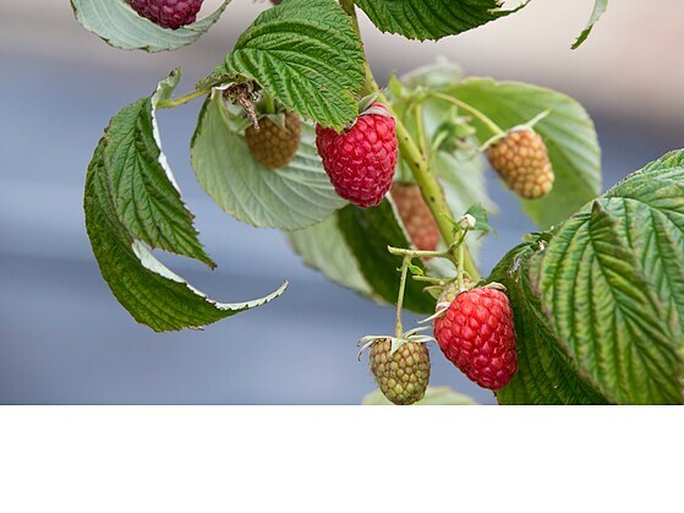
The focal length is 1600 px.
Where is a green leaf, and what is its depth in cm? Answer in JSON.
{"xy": [142, 222], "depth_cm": 34.3}
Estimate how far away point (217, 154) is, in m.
0.393
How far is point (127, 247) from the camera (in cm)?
34.4
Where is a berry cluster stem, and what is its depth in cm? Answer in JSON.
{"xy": [346, 3], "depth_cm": 35.5}
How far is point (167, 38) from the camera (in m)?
0.365
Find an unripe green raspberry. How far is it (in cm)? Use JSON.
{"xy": [400, 370], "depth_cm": 34.4}
